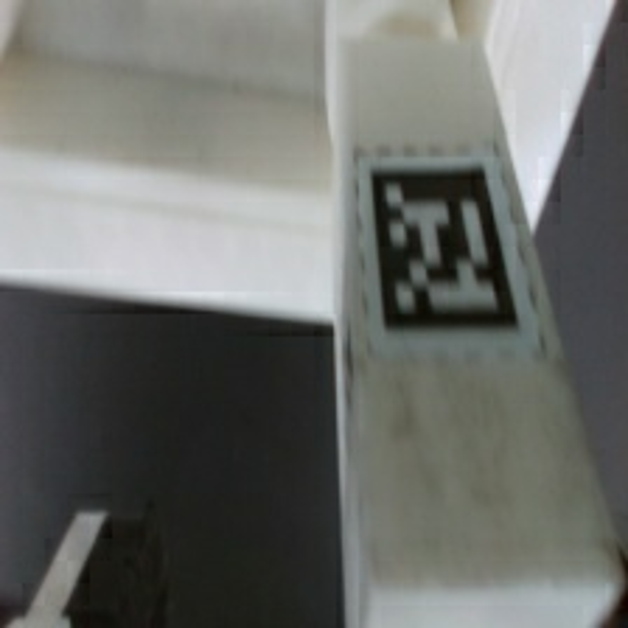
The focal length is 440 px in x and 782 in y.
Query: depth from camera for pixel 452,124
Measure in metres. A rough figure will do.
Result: 0.08 m.
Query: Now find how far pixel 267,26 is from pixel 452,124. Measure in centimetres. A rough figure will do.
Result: 7 cm.
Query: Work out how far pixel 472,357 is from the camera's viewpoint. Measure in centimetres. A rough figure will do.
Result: 6 cm.
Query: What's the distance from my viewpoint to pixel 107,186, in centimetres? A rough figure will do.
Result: 12 cm.
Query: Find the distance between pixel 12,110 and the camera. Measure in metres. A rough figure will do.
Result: 0.12 m.
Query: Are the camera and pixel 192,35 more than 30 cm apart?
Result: No.
